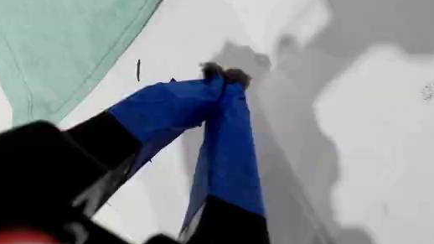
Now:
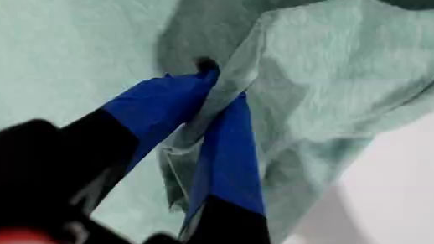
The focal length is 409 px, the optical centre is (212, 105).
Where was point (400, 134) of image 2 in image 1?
out of view
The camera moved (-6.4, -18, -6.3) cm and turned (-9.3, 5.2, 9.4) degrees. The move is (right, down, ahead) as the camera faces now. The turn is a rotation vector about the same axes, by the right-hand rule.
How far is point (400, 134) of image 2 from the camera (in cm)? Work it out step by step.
In image 1: out of view, so can't triangulate
Depth ≈ 19.5 cm
